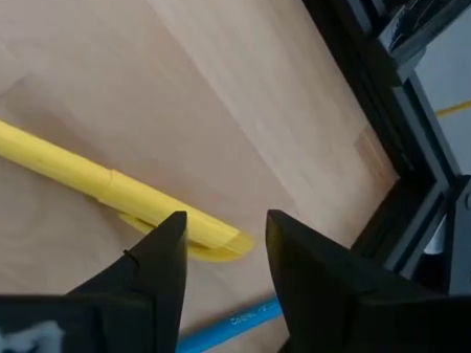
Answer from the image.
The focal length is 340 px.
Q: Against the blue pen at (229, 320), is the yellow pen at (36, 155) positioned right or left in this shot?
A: left
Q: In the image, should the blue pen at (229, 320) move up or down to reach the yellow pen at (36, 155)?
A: up
